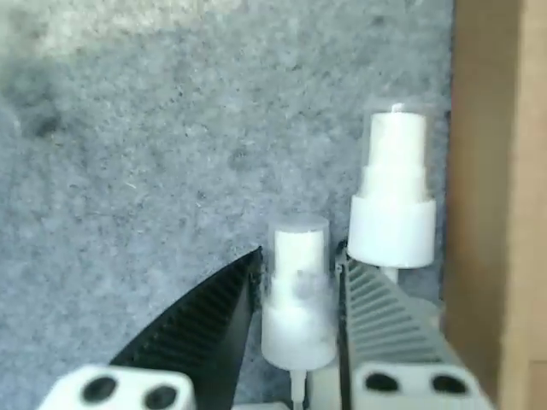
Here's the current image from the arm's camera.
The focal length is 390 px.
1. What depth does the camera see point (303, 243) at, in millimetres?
116 mm
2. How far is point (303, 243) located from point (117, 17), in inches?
3.2 in
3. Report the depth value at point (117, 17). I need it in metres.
0.104 m
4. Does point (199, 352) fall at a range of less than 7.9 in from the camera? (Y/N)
Y
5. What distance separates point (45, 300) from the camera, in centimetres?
13.2 cm
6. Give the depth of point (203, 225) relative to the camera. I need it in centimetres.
11.8 cm
